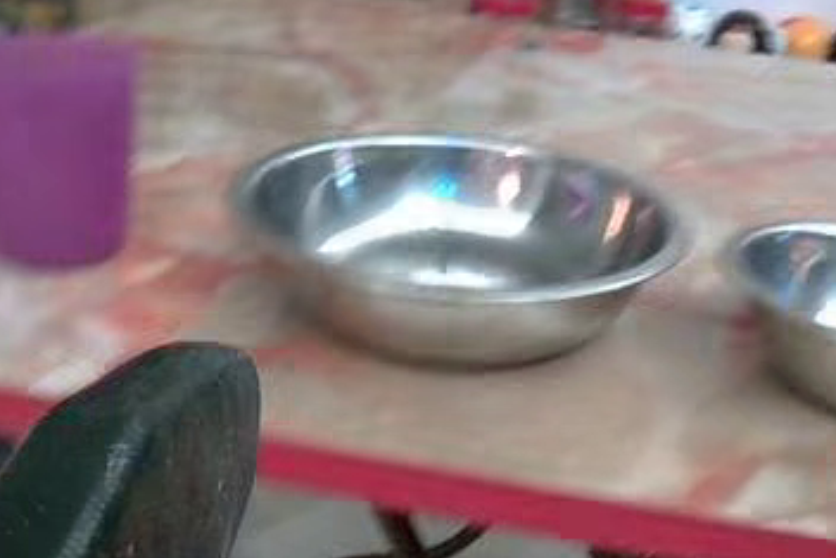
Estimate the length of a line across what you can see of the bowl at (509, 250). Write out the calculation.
Actual size ≈ 15.0 cm
Edge pixels: (269, 250), (685, 250)
Size in pixels = 685 - 269 = 416 px
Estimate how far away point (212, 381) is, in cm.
8.7
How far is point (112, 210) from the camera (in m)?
0.400
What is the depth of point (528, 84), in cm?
78.5
